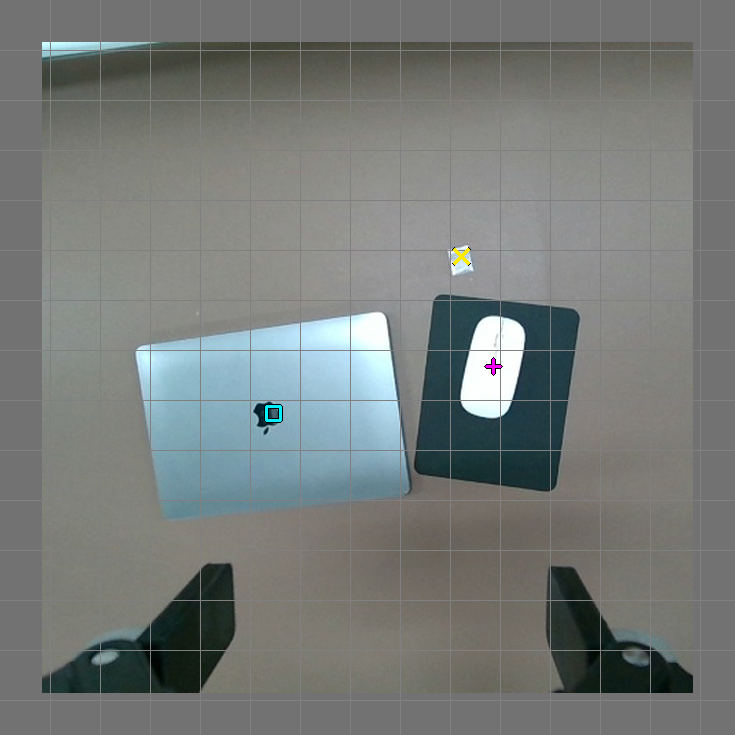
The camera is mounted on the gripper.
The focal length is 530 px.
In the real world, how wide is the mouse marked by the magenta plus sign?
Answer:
5.9 centimeters
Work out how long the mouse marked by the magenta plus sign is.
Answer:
11.1 centimeters
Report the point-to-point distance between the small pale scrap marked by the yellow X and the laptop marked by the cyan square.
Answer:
27.5 centimeters
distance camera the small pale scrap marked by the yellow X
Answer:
58.7 centimeters
